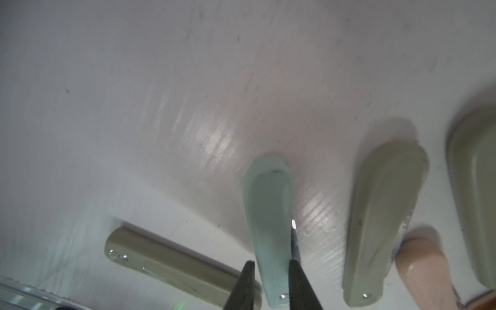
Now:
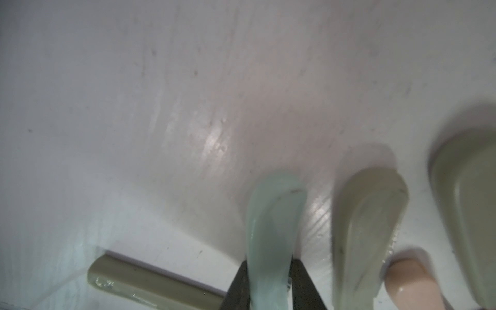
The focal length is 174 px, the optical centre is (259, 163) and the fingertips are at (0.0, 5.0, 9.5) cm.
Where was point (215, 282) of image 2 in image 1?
[228, 260]
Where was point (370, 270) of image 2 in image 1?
[384, 246]
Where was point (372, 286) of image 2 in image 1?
[385, 264]
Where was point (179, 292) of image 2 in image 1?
[193, 268]
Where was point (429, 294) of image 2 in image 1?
[439, 270]
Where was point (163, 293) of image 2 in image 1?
[178, 268]
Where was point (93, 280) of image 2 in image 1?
[107, 252]
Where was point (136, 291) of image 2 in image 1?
[151, 265]
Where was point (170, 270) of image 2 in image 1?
[185, 246]
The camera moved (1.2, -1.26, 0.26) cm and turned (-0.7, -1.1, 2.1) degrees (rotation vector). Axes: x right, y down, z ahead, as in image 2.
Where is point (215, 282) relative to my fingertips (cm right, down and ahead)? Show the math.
Same point in image 1: (228, 260)
Lens distortion: small
Without the rotation = (228, 260) rotated by (0.7, 1.1, -2.1) degrees = (235, 258)
Parallax in y = 258 - 282 = -24 px
Pixels from centre = 258 - 163 = 95 px
Depth = (focal length * move down - pixels from centre * move ahead) / parallax = (174 * (-1.26) - 95 * 0.26) / (-24) = (-219.24 - 24.7) / (-24) = -243.94 / (-24) = 10.2 cm
Right of the camera ≈ -2.6 cm
Down from the camera ≈ 6.5 cm
From the fingertips = (right, down, depth) - fingertips = (-2.6, 6.5, 10.2) - (0.0, 5.0, 9.5) = (-2.6, 1.5, 0.7) cm
Between the fingers? maybe
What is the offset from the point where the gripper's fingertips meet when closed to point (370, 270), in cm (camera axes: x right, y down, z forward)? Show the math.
Same point in image 1: (384, 246)
Lens distortion: small
Without the rotation = (384, 246) rotated by (0.7, 1.1, -2.1) degrees = (391, 240)
Parallax in y = 240 - 270 = -30 px
Pixels from centre = 240 - 163 = 77 px
Depth = (focal length * move down - pixels from centre * move ahead) / parallax = (174 * (-1.26) - 77 * 0.26) / (-30) = (-219.24 - 20.02) / (-30) = -239.26 / (-30) = 8.0 cm
Right of the camera ≈ 5.1 cm
Down from the camera ≈ 4.6 cm
From the fingertips = (right, down, depth) - fingertips = (5.1, 4.6, 8.0) - (0.0, 5.0, 9.5) = (5.1, -0.4, -1.5) cm
Between the fingers? no
